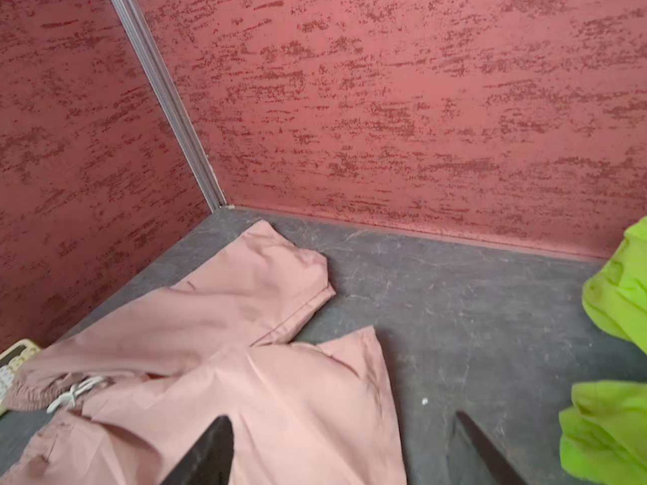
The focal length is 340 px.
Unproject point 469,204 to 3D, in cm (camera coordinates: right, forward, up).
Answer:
(25.0, 57.2, 6.1)

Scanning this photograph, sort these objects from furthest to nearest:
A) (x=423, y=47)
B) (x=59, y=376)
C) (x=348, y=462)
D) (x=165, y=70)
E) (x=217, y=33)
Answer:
(x=165, y=70) → (x=217, y=33) → (x=59, y=376) → (x=423, y=47) → (x=348, y=462)

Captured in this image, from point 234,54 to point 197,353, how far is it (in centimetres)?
51.5

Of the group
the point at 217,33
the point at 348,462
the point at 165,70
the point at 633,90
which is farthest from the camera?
the point at 165,70

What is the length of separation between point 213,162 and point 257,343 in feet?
1.816

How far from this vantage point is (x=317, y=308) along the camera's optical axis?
537mm

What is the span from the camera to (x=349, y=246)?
658 millimetres

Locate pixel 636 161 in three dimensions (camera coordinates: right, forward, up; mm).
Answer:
(394, 411, 95)

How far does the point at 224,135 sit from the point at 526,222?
2.168 feet

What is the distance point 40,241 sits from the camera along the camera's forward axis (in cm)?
66.5

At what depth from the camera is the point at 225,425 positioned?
93mm

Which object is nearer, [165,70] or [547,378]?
[547,378]

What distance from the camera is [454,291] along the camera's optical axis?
0.505 meters

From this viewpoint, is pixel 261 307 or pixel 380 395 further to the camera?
pixel 261 307

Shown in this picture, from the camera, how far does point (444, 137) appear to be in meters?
0.526

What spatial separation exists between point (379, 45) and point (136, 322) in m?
0.584

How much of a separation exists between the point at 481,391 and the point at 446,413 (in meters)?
0.049

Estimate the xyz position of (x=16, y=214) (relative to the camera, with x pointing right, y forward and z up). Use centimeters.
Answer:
(-55.1, 63.0, 4.7)

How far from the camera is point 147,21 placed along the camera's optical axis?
2.411 ft

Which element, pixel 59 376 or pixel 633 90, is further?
pixel 59 376

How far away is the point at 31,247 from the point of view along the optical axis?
2.150 feet

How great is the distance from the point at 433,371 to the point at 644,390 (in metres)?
0.208

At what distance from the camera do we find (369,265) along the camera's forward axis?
602mm
